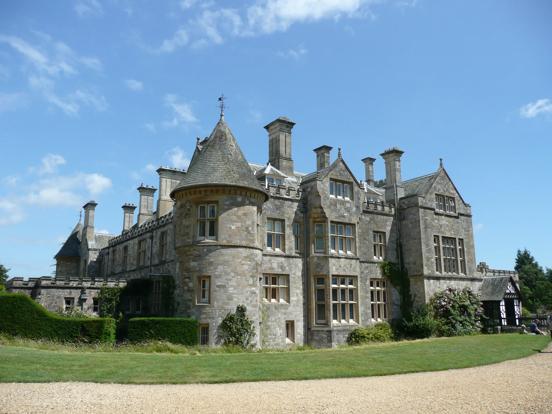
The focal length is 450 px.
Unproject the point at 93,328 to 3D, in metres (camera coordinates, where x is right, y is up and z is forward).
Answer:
(-7.39, -4.93, 18.25)

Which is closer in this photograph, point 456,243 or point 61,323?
point 61,323

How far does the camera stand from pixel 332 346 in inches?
896

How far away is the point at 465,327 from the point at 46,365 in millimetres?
23194

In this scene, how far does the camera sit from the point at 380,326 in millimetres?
25109

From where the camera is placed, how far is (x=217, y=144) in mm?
21500

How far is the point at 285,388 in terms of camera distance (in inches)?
411

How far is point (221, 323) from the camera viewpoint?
755 inches

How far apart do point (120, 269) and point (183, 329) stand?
595 inches

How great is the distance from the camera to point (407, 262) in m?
27.6

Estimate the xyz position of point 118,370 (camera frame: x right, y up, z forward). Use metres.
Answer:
(-4.22, -4.37, 12.09)

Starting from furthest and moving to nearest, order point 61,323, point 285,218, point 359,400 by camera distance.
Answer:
point 285,218, point 61,323, point 359,400

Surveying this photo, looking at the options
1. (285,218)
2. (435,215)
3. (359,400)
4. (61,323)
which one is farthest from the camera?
(435,215)

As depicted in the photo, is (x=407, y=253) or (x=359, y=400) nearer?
(x=359, y=400)

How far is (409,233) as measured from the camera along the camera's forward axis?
2780 cm

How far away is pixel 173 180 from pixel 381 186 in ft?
52.5

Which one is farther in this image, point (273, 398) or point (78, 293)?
point (78, 293)

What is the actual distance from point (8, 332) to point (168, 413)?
13020 mm

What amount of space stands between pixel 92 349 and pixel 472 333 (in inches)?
843

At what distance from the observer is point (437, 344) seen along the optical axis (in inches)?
813

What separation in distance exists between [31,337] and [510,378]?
17.1 metres

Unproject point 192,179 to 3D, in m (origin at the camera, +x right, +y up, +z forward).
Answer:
(-3.82, 1.26, 20.67)

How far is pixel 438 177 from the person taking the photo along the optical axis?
1153 inches
